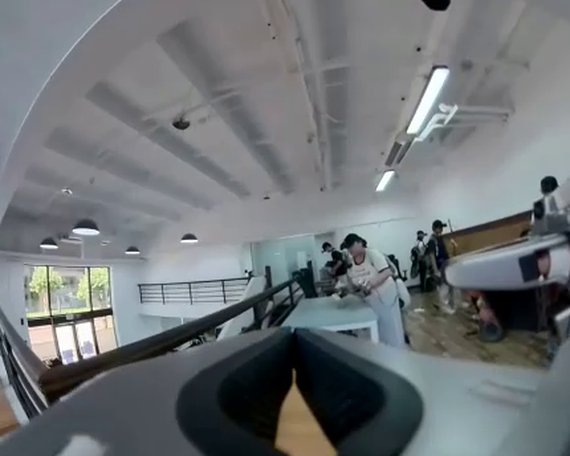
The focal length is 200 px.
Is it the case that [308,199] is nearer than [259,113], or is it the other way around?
[259,113]

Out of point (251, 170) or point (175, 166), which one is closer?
point (175, 166)

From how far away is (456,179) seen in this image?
3.48 metres

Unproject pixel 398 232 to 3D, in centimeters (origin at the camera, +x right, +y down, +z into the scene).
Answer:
(319.7, 13.1, 518.2)

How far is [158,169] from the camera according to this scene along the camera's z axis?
4031mm

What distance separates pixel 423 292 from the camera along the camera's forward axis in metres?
4.49

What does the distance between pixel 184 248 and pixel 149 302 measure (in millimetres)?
2404

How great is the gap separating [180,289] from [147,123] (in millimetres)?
4941

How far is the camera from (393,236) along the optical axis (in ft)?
17.08

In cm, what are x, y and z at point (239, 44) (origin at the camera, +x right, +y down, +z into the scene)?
(-50.8, -202.6, 170.9)

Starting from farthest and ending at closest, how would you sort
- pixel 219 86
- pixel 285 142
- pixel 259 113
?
1. pixel 285 142
2. pixel 259 113
3. pixel 219 86

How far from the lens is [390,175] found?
4.03 m

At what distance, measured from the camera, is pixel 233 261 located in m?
5.78

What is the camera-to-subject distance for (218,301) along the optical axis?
561.4cm

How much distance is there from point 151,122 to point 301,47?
8.578 ft

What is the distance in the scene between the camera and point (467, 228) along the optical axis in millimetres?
3286

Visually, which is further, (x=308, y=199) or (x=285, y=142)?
(x=308, y=199)

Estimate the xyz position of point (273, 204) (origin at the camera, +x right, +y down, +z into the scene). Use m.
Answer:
(-0.336, -0.694, 5.904)

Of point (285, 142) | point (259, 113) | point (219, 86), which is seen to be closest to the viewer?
point (219, 86)

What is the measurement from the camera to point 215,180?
15.673 feet

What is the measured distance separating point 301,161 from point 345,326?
4.00 m

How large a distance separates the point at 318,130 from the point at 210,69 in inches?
74.19

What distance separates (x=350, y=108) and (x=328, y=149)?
0.97m
